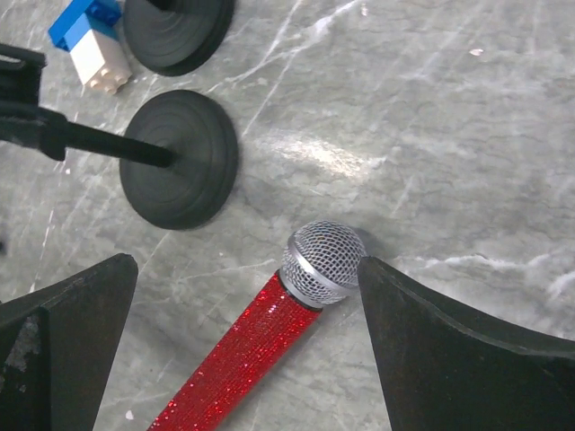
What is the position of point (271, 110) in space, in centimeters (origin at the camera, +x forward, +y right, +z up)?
(29.1, -1.2, 7.8)

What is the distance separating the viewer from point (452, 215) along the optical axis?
24.2 cm

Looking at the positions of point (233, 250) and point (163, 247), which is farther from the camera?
point (163, 247)

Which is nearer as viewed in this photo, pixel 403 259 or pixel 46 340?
pixel 46 340

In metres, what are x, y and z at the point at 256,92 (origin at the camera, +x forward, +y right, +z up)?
(0.296, -0.024, 0.094)

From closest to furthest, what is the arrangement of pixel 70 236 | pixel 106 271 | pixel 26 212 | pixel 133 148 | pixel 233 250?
pixel 106 271, pixel 133 148, pixel 233 250, pixel 70 236, pixel 26 212

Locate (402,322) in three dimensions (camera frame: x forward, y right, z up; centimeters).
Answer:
(10.5, 3.0, -2.8)

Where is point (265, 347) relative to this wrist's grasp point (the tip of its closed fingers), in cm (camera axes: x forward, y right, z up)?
(10.2, 0.2, -6.7)

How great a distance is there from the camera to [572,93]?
0.219m

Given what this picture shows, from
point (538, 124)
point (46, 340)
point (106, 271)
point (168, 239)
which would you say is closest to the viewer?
point (46, 340)

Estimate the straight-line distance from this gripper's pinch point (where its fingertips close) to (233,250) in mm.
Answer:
157

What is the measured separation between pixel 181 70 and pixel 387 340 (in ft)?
0.926

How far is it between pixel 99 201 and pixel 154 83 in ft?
0.407

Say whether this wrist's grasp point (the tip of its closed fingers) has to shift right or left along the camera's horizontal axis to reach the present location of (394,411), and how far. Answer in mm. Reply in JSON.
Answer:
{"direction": "right", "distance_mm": 47}

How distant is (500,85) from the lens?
23.2 centimetres

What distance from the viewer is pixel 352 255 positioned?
226 mm

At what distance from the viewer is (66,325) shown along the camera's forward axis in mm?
95

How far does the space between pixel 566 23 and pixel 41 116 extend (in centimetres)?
27.7

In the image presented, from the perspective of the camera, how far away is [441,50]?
0.245 meters

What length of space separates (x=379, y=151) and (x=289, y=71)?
0.295 ft

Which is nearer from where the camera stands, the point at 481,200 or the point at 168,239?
the point at 481,200

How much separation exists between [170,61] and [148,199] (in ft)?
0.377

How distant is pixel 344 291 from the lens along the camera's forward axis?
9.02 inches

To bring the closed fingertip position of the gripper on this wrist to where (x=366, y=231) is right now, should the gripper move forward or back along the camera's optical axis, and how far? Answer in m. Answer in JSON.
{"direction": "forward", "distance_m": 0.114}

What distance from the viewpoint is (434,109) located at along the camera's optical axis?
24.6cm

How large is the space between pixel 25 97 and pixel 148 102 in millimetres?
161

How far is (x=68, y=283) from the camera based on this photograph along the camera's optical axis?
0.106 metres
